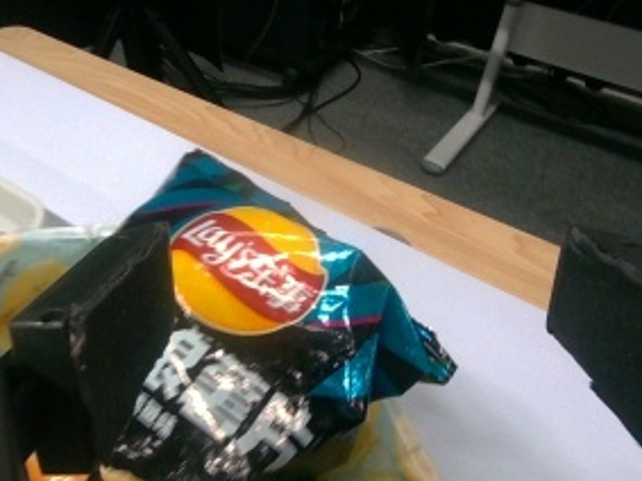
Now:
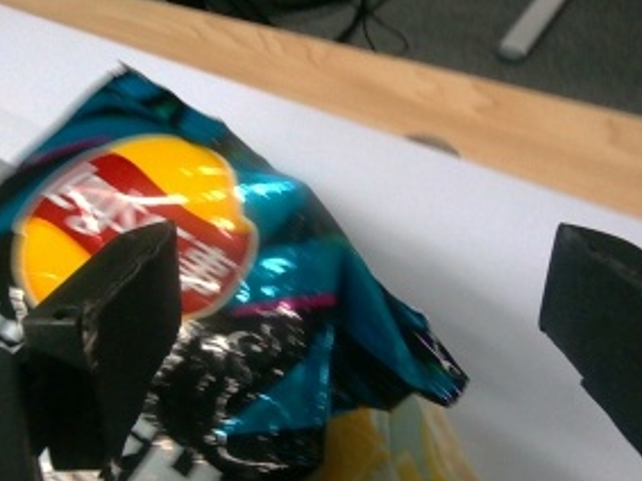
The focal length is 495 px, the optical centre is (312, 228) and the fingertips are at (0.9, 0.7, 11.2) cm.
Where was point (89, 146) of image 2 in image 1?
[201, 206]
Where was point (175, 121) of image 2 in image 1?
[247, 196]
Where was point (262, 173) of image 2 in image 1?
[330, 241]
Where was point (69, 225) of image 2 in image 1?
[203, 259]
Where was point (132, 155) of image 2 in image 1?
[242, 217]
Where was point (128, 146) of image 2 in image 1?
[233, 210]
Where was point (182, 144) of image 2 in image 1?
[276, 214]
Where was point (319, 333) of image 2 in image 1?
[368, 340]
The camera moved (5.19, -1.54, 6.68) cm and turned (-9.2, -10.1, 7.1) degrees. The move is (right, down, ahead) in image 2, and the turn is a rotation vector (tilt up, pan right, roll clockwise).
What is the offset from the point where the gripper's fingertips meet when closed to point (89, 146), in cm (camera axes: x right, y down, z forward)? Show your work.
Same point in image 1: (201, 206)
Lens distortion: small
Without the rotation = (201, 206) rotated by (9.2, 10.1, -7.1) degrees = (282, 135)
Parallax in x = 282 - 89 = 193 px
Pixels from centre = 282 - 312 = -30 px
Depth = (focal length × move right - pixels from centre × move ahead) / parallax = (495 × 5.19 - (-30) × 6.68) / 193 = (2569.05 - (-200.4)) / 193 = 2769.45 / 193 = 14.3 cm
Right of the camera = (x - centre x) × depth / focal length = (89 - 312) × 14.3 / 495 = -6.4 cm
Down from the camera = (y - centre y) × depth / focal length = (146 - 228) × 14.3 / 495 = -2.4 cm
Offset = (right, down, depth) - fingertips = (-6.4, -2.4, 14.3) - (0.9, 0.7, 11.2) = (-7.3, -3.1, 3.1) cm
Between the fingers? no
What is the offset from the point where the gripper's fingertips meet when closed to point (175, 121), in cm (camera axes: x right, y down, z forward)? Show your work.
Same point in image 1: (247, 196)
Lens distortion: small
Without the rotation = (247, 196) rotated by (9.2, 10.1, -7.1) degrees = (326, 118)
Parallax in x = 326 - 175 = 151 px
Pixels from centre = 326 - 312 = 14 px
Depth = (focal length × move right - pixels from centre × move ahead) / parallax = (495 × 5.19 - 14 × 6.68) / 151 = (2569.05 - 93.52) / 151 = 2475.53 / 151 = 16.4 cm
Right of the camera = (x - centre x) × depth / focal length = (175 - 312) × 16.4 / 495 = -4.5 cm
Down from the camera = (y - centre y) × depth / focal length = (121 - 228) × 16.4 / 495 = -3.5 cm
Offset = (right, down, depth) - fingertips = (-4.5, -3.5, 16.4) - (0.9, 0.7, 11.2) = (-5.4, -4.2, 5.2) cm
Between the fingers? no
